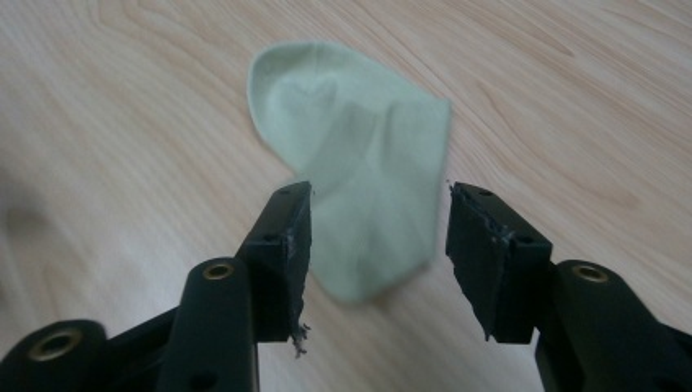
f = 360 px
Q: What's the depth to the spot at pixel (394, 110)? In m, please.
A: 0.175 metres.
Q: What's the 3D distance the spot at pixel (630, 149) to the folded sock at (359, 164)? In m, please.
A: 0.143 metres.
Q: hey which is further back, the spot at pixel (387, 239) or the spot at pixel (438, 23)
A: The spot at pixel (438, 23).
